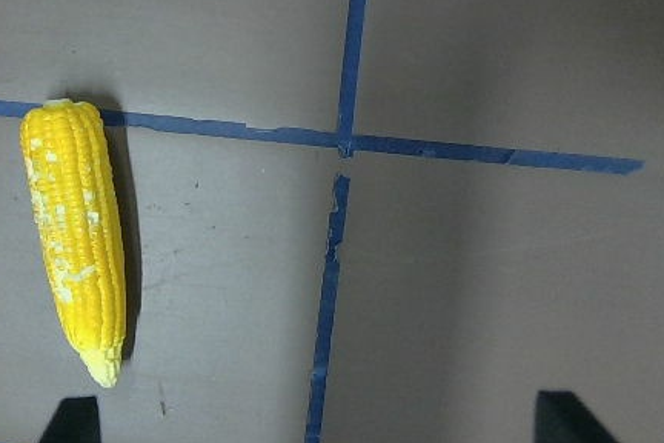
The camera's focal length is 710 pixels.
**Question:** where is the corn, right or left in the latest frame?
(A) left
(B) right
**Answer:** (A) left

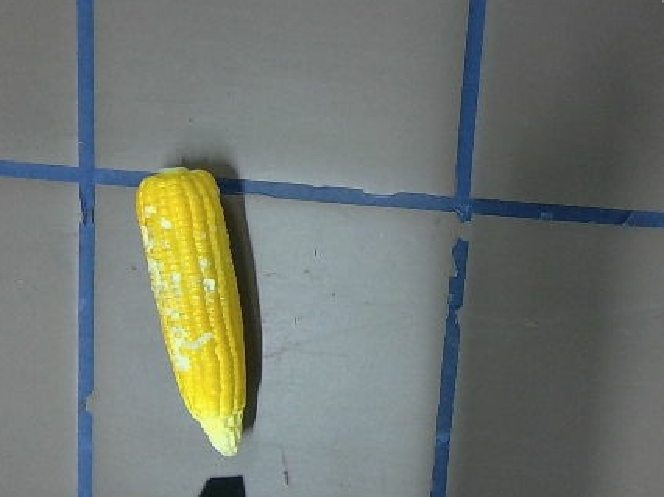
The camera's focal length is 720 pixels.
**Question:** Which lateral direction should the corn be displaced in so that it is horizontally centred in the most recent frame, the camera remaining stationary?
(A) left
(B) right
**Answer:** (B) right

